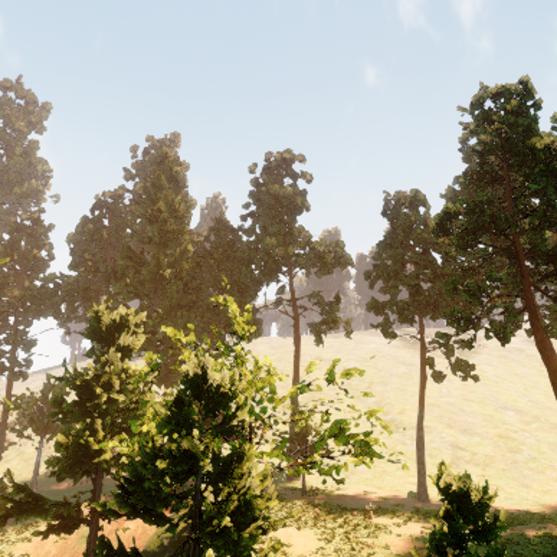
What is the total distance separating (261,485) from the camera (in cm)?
1090

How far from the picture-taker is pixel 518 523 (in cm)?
2442

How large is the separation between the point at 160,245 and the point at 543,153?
33.5m

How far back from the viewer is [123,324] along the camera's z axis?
2448 centimetres

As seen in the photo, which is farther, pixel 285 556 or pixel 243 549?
pixel 285 556

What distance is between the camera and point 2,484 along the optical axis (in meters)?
31.3

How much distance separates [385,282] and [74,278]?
29300 millimetres

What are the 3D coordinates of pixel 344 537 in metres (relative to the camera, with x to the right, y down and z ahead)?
(3.08, 12.09, 23.07)

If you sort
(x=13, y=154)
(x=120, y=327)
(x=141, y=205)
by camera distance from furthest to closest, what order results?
(x=13, y=154)
(x=141, y=205)
(x=120, y=327)

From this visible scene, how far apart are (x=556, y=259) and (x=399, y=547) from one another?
16.0 m

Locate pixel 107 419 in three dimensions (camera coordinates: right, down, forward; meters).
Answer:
(-7.46, 6.00, 20.38)

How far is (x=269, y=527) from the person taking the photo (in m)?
10.7

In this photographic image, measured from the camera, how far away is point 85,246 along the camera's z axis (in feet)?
162

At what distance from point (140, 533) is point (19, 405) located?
2451cm

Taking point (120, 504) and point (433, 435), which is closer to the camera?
point (120, 504)

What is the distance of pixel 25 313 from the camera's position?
152 ft

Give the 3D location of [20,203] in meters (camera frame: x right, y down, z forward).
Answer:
(-38.90, -11.52, 67.54)

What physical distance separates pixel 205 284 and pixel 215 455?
32663 millimetres

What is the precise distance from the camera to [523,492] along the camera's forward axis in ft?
120

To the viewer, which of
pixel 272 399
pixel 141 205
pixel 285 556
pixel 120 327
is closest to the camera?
pixel 272 399

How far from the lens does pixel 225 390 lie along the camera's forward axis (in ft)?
36.8

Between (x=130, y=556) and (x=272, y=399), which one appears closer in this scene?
(x=130, y=556)

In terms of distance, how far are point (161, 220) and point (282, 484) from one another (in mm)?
25555
